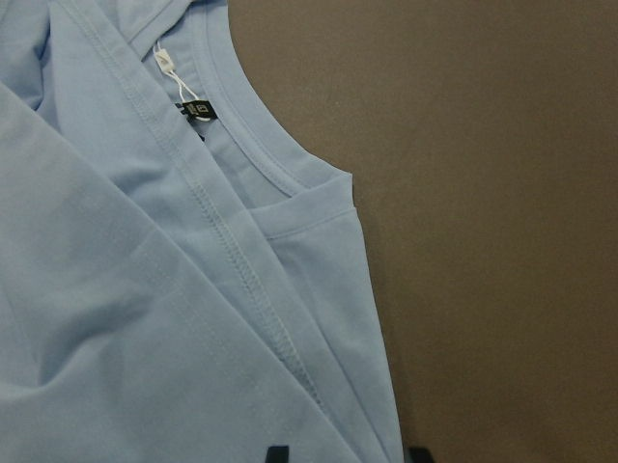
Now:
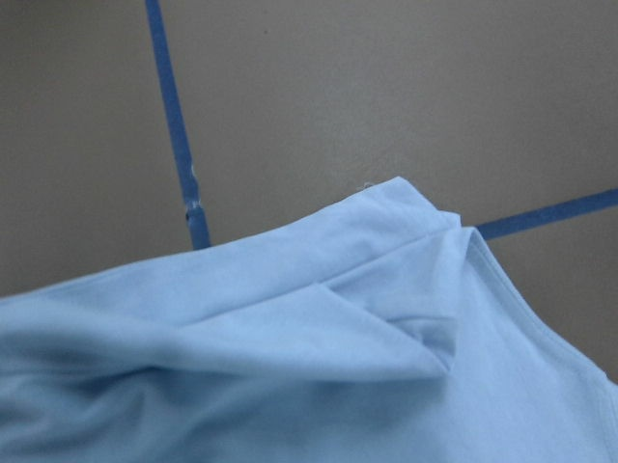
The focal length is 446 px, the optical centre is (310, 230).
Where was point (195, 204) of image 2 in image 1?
out of view
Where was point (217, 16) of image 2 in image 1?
out of view
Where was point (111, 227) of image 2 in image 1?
out of view
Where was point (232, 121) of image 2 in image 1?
out of view
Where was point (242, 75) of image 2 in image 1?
out of view
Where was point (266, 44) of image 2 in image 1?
out of view
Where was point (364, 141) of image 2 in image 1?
out of view
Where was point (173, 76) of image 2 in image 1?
out of view
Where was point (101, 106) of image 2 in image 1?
out of view
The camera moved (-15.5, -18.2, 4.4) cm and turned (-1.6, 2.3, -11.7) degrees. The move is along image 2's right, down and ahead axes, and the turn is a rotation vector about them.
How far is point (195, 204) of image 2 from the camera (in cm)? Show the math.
Same point in image 1: out of view, so can't triangulate
Depth ≈ 25.5 cm
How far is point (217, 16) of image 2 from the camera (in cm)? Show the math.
Same point in image 1: out of view, so can't triangulate
Depth ≈ 32.4 cm
